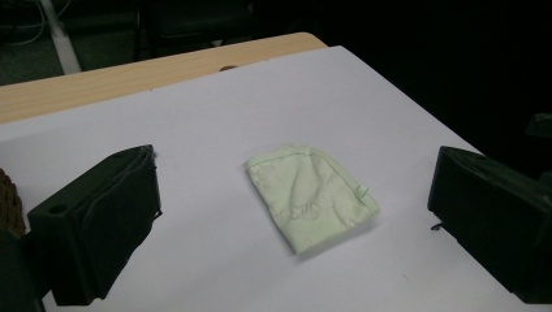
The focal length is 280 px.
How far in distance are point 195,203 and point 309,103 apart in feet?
0.792

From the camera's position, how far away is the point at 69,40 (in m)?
1.370

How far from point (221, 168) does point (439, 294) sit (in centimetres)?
27.0

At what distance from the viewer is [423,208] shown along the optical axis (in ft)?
1.174

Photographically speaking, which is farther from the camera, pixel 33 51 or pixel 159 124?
pixel 33 51

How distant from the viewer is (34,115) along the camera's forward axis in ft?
1.114

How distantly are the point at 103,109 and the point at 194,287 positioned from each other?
0.252 m

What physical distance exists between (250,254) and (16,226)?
7.88 inches

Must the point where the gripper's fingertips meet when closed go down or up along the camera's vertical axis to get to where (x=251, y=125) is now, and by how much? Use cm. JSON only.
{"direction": "up", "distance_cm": 4.5}

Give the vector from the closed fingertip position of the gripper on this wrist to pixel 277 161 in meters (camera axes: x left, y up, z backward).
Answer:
(0.008, -0.005, -0.225)

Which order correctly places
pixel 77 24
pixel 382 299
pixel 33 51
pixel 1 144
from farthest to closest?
pixel 77 24 > pixel 33 51 > pixel 1 144 > pixel 382 299

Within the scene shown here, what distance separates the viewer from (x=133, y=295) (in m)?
0.235

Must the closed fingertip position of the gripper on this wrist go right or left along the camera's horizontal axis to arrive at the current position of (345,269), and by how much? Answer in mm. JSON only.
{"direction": "right", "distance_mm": 61}

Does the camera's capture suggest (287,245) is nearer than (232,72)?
Yes

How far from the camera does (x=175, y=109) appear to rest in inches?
14.94

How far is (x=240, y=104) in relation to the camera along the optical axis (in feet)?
1.352

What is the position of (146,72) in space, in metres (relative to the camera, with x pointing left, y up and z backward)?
(0.204, 0.133, -0.443)

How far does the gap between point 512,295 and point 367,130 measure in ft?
0.846

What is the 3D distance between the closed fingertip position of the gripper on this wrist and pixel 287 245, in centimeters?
20.2

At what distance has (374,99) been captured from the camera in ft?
1.613

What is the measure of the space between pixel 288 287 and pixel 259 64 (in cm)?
35.8

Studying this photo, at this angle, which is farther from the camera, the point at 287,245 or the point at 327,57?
the point at 327,57

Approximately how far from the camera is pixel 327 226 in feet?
0.963

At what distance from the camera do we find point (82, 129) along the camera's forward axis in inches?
13.01

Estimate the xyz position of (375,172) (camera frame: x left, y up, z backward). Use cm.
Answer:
(-13.5, -2.2, -38.2)

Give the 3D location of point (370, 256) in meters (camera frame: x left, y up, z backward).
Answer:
(-0.101, -0.108, -0.302)

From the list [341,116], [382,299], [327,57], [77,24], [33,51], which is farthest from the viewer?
[77,24]
